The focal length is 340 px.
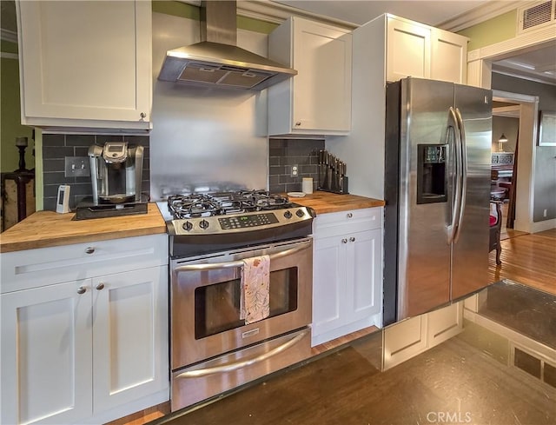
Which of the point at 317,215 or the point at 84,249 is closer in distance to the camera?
the point at 84,249

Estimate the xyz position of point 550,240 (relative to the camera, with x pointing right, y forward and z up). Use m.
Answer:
(4.05, 5.11, -0.41)

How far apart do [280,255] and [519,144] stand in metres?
5.58

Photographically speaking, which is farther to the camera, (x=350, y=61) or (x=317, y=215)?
(x=350, y=61)

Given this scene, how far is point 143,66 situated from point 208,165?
33.1 inches

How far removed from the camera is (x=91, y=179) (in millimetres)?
2123

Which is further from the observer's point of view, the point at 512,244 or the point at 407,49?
the point at 512,244

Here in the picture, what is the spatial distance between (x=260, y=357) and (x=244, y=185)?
1311 mm

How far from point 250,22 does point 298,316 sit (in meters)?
2.22

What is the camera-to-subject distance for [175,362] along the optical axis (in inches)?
69.3

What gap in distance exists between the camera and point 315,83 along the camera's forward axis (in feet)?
8.57

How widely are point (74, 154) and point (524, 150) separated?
6.32m

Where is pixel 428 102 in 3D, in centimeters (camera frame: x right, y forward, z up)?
(105, 240, 76)

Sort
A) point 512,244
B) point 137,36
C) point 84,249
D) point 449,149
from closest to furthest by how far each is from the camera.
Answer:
1. point 84,249
2. point 137,36
3. point 449,149
4. point 512,244

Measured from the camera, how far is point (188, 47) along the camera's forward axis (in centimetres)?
196

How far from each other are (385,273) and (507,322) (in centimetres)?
149

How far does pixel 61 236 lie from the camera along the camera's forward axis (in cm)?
146

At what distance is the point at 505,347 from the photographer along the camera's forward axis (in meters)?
0.95

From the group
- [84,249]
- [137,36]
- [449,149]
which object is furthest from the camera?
[449,149]

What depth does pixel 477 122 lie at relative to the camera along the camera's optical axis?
8.64 ft

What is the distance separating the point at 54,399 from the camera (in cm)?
152

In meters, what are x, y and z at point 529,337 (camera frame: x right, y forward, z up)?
(0.73, 1.00, -0.37)

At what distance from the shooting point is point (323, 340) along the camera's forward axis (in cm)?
246
